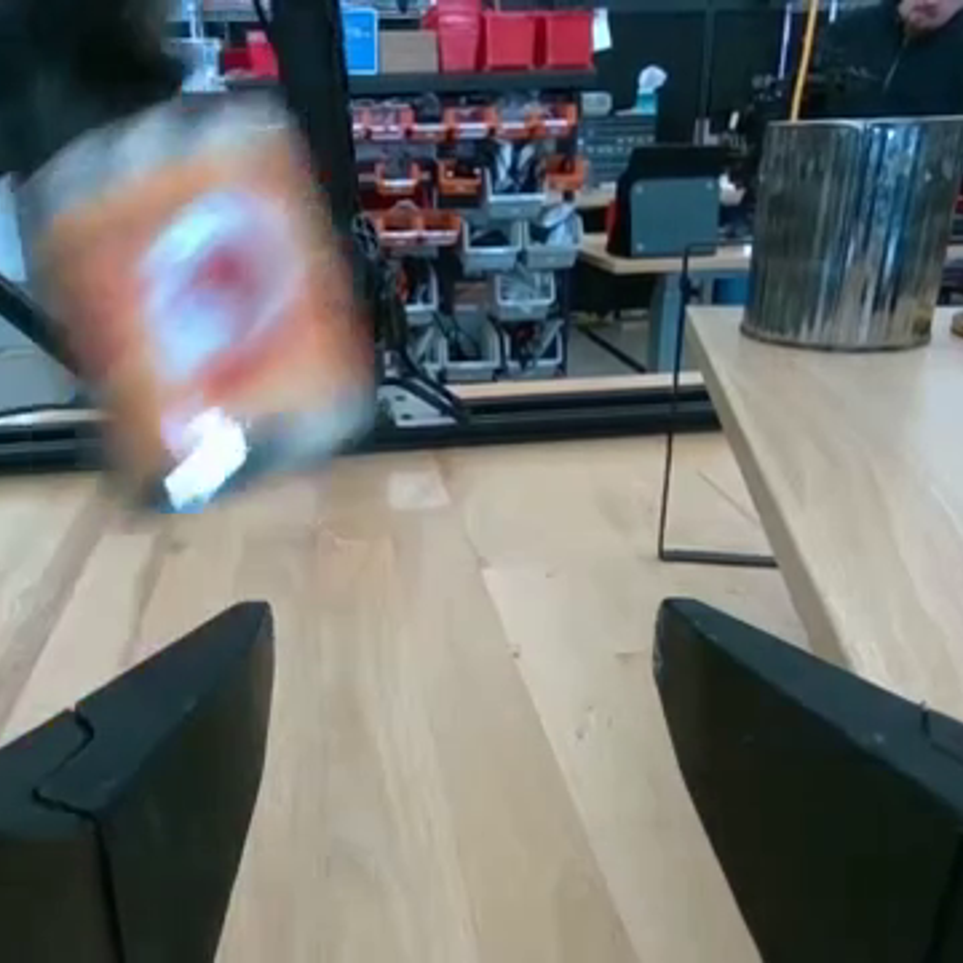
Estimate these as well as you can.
To bring the tool in line with the grey metal cup, nudge it right.
The axial distance from the jaws to the grey metal cup is 0.26 m.
